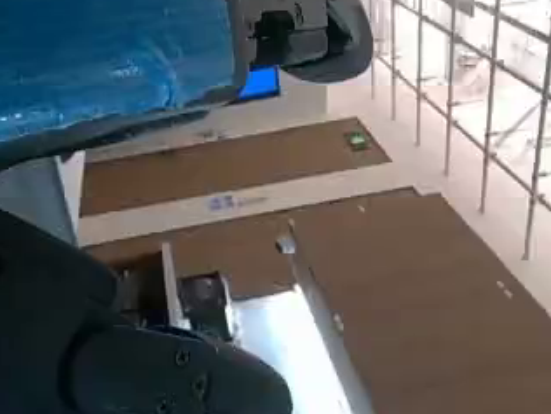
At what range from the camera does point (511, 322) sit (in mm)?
3070

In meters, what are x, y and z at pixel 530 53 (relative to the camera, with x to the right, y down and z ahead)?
(1.386, -0.828, 3.807)

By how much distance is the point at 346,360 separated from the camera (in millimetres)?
2994

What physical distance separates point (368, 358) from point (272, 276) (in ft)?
3.032

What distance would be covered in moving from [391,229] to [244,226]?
899mm

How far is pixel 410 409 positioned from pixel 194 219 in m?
2.043

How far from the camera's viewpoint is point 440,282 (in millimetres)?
3368

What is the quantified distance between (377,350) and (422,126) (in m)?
2.415

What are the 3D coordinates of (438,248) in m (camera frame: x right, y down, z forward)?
(0.859, 0.225, 3.627)

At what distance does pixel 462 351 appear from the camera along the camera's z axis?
9.628 ft

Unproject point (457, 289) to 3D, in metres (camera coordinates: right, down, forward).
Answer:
(0.881, 0.400, 3.315)

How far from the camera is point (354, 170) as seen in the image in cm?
470.3

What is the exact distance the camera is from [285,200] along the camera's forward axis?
14.528ft

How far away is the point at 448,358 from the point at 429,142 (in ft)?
7.570

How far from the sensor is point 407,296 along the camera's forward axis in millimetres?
3307

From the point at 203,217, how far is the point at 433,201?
140.0 cm

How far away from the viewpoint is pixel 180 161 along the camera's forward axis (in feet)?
16.327

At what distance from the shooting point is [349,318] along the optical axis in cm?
318.4
